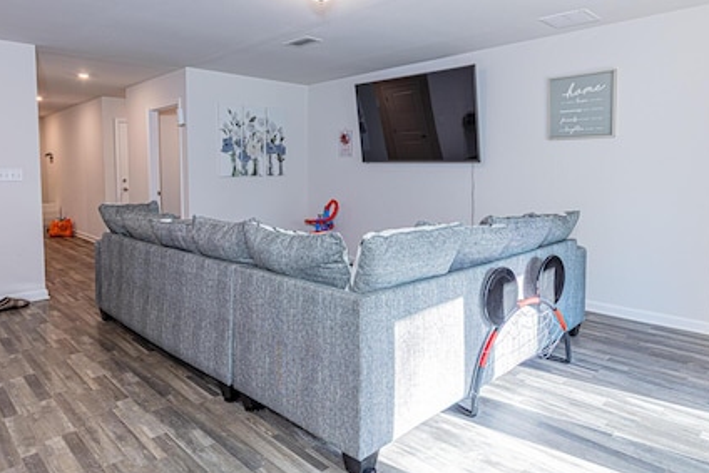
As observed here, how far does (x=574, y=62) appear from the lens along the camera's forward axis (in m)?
3.90

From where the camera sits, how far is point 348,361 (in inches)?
75.3

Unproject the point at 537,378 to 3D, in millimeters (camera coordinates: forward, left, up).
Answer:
(2837, -1019, -780)

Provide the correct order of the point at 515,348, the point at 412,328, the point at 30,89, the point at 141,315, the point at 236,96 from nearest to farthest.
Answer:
1. the point at 412,328
2. the point at 515,348
3. the point at 141,315
4. the point at 30,89
5. the point at 236,96

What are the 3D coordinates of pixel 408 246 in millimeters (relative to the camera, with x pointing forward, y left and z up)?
(2017, -220, -34)

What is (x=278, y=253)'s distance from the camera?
7.30 ft

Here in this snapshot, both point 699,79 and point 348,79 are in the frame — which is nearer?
point 699,79

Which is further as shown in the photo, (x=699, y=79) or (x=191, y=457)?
(x=699, y=79)

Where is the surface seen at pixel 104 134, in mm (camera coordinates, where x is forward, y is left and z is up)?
(7166, 3648, 1506)

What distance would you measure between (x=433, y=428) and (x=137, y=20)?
131 inches

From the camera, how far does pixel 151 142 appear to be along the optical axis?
19.6 feet

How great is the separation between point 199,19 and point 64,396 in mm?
2559

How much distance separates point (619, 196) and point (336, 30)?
8.36ft

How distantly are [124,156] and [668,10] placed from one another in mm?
6856

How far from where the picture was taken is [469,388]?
2.43 meters

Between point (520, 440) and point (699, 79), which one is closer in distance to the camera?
point (520, 440)

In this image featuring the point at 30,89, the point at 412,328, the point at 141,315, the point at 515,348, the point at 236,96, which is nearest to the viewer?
the point at 412,328

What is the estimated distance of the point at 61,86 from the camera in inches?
245

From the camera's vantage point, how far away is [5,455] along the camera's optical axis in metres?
2.10

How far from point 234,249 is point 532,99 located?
3.00 m

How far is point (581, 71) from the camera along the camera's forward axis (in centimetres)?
387

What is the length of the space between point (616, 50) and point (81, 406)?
4177 mm

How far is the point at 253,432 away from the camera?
2300mm
